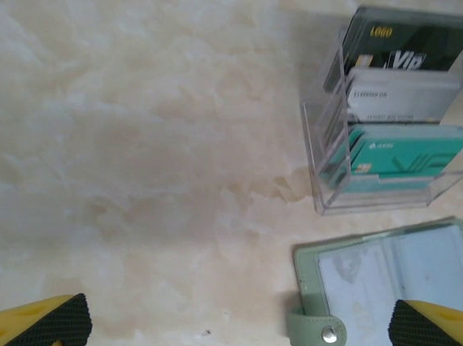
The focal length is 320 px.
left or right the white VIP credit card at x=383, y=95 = Right.
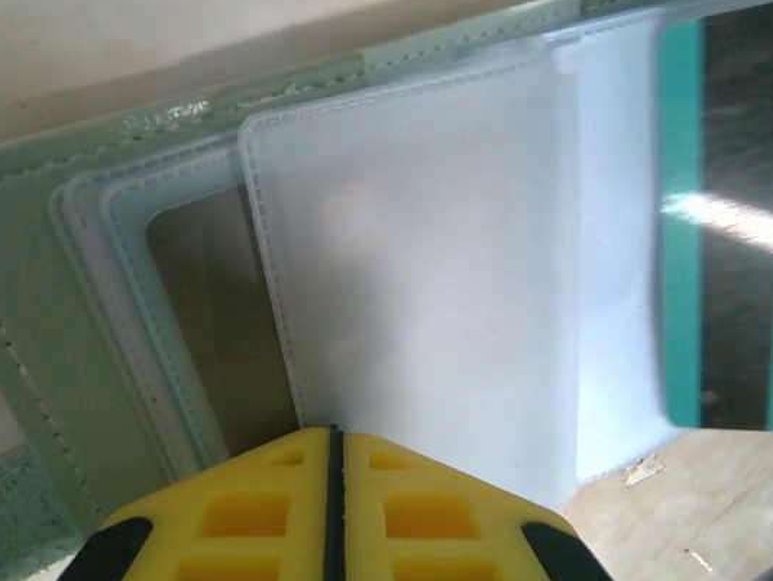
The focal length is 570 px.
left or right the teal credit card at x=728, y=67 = Right.
